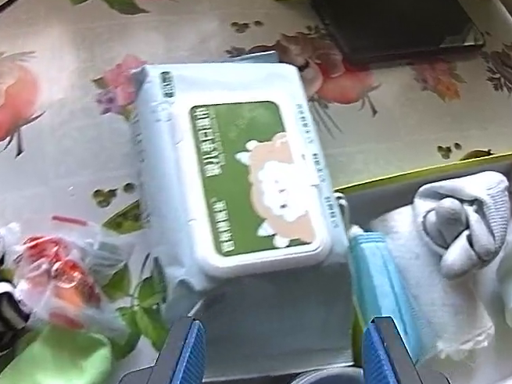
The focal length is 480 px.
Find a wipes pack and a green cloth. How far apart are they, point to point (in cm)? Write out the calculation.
Wipes pack: at (249, 242), depth ≈ 21.4 cm
Green cloth: at (58, 373), depth ≈ 21.3 cm
Gap in the image plane ≈ 11.9 cm
Depth gap = 21.4 - 21.3 = 0.1 cm
Straight-line distance = √(gap in the image plane² + depth gap²) = √(11.9² + 0.1²) = 11.9 cm
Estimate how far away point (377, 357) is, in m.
0.107
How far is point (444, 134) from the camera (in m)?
0.364
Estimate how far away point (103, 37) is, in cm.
31.2
